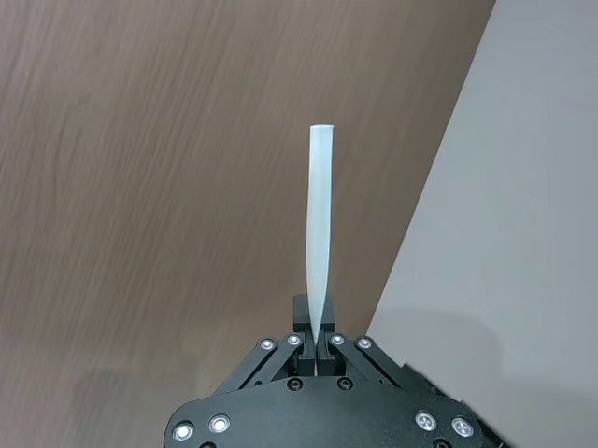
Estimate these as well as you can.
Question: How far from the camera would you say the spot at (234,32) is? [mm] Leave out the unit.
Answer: 332

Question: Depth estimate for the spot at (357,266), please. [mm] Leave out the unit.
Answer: 664

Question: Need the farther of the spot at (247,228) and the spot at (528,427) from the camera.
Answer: spot at (528,427)

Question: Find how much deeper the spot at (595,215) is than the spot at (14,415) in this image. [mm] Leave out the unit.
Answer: 280

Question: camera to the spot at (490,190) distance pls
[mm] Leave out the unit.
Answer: 682

